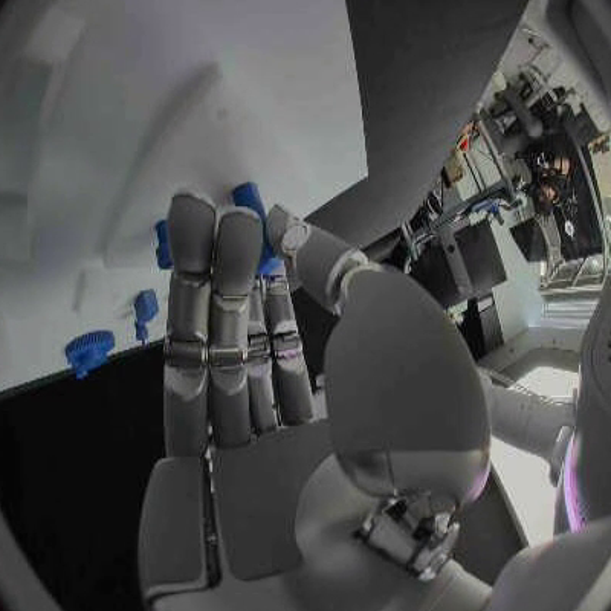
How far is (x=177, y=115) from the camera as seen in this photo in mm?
53

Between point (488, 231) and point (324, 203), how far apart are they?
1143mm

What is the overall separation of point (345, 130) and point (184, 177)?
93 millimetres

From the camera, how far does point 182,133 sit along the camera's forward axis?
0.061 m

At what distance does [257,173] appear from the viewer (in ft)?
0.346

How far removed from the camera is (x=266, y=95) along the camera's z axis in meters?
0.066

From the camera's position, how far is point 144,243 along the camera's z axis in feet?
0.321

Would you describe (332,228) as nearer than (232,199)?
No

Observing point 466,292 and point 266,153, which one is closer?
point 266,153

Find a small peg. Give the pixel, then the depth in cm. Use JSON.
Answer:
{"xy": [145, 306], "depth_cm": 13.6}

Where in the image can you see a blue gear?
(89, 350)

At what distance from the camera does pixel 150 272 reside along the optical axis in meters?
0.127

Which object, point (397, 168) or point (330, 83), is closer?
point (330, 83)

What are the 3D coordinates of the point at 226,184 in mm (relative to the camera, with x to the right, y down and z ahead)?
(-43, -52, 99)

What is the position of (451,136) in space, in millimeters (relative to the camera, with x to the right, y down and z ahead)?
(157, -147, 158)

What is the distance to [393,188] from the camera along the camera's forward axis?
0.789 ft

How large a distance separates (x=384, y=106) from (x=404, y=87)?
16mm

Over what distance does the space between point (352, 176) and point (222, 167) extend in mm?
115

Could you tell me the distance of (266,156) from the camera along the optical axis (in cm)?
9.8
